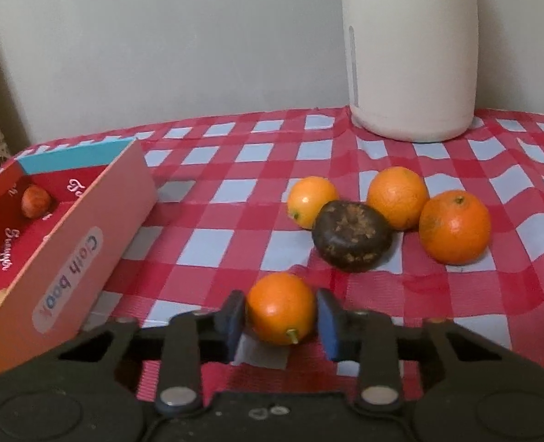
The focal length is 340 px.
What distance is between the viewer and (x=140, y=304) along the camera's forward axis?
7.38 inches

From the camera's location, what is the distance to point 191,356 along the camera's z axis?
72mm

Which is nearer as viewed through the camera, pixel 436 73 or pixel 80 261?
pixel 80 261

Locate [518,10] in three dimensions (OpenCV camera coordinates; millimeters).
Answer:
(291, -250, 268)

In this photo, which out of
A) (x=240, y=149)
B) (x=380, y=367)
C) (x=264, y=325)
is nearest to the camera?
(x=380, y=367)

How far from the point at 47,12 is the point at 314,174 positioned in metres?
0.519

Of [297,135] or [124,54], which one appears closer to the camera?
[297,135]

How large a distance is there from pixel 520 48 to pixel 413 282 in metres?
0.357

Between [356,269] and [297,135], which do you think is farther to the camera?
[297,135]

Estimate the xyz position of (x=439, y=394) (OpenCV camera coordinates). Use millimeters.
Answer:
(32, 33, 53)

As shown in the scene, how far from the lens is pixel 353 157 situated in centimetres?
26.5

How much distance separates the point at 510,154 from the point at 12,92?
2.589ft

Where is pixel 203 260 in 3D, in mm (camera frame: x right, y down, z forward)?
(-42, 25, 209)

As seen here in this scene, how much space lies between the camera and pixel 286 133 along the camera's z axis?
0.332 metres

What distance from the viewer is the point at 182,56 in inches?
16.37

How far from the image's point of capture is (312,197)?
0.200 m

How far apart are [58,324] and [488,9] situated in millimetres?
494

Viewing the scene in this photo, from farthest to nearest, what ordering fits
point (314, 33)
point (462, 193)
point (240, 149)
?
point (314, 33), point (240, 149), point (462, 193)

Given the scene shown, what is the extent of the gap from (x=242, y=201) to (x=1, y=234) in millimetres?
241

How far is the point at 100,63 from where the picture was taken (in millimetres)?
439

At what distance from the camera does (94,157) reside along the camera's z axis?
0.847 feet

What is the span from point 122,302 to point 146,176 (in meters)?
0.104

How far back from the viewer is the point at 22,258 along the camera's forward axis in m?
0.236
